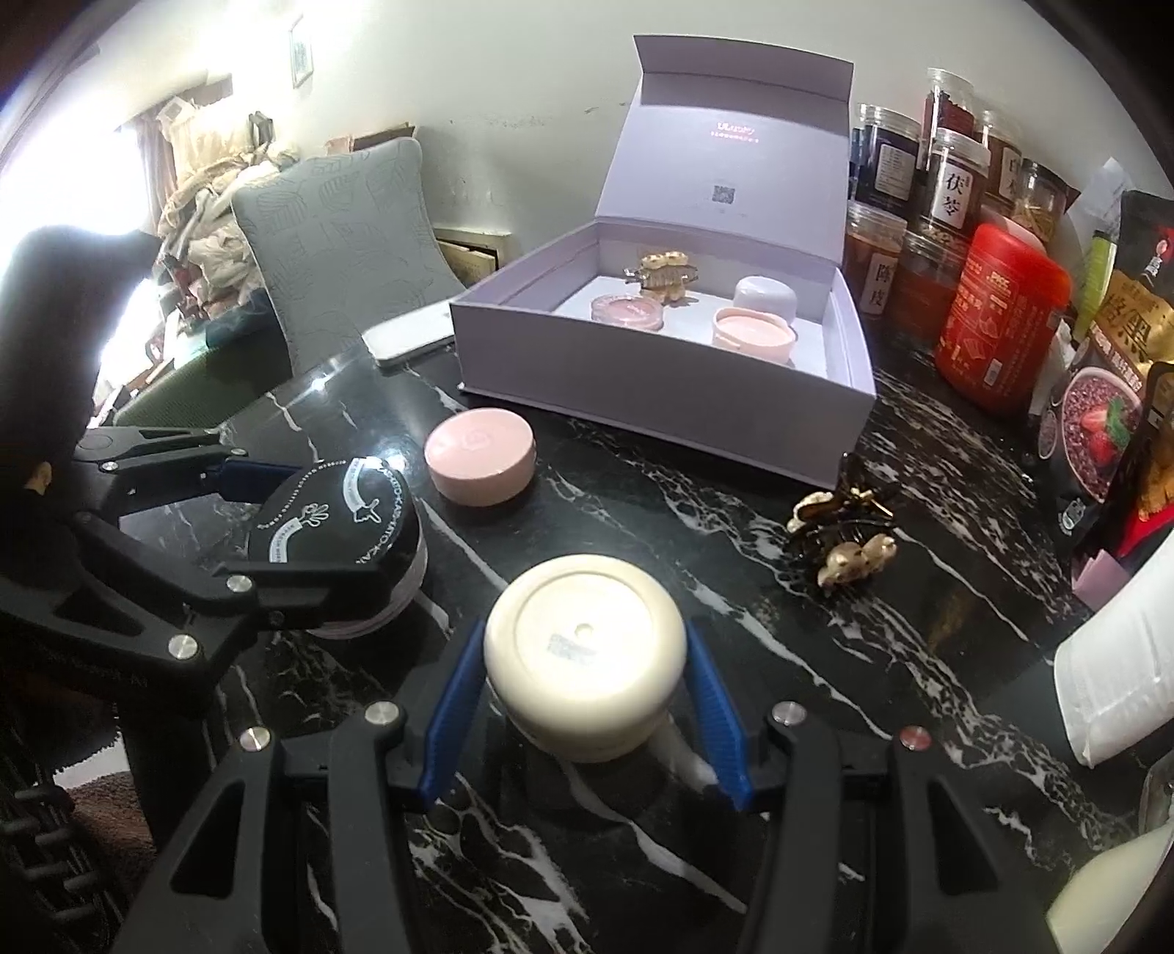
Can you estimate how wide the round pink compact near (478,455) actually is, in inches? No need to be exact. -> 2in
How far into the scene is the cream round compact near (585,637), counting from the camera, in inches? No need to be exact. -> 4in
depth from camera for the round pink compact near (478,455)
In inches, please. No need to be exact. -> 8in
